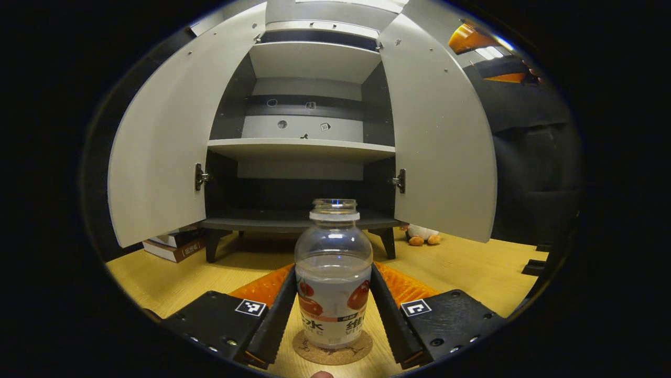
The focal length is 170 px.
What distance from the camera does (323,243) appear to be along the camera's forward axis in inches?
4.40

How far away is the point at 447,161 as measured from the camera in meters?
0.234

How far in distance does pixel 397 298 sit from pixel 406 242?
1.543ft

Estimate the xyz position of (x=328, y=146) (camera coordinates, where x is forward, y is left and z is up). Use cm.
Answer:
(34.6, 1.2, 11.0)

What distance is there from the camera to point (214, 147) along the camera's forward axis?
291 mm

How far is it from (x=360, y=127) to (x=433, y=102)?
41.0cm

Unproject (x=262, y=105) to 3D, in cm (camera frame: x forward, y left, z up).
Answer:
(53.0, 27.7, 37.8)

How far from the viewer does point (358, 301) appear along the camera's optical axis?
0.328ft

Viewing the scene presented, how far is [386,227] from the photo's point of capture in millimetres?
359

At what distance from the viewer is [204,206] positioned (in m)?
0.291

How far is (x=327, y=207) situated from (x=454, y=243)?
559mm

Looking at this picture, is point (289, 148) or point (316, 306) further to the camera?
point (289, 148)

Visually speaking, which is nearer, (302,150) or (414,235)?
(302,150)

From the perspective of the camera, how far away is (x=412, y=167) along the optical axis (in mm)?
329

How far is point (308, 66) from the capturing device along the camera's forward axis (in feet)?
1.551

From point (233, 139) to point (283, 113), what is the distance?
33.9cm

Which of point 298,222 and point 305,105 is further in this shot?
point 305,105

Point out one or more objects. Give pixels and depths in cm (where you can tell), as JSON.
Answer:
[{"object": "round cork coaster", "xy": [332, 354]}, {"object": "white-and-red label", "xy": [333, 300], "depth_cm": 9.4}, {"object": "pale wooden table", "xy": [472, 268]}]
